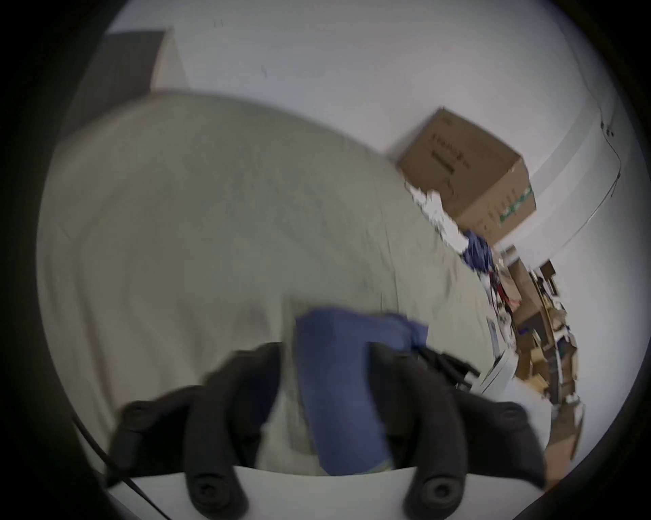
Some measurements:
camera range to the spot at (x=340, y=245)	310 mm
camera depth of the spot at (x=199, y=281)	170 mm
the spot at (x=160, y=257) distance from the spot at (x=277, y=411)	197 mm
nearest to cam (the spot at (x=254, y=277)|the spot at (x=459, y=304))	the spot at (x=254, y=277)
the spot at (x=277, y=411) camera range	138 mm
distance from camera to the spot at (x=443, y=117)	747 mm
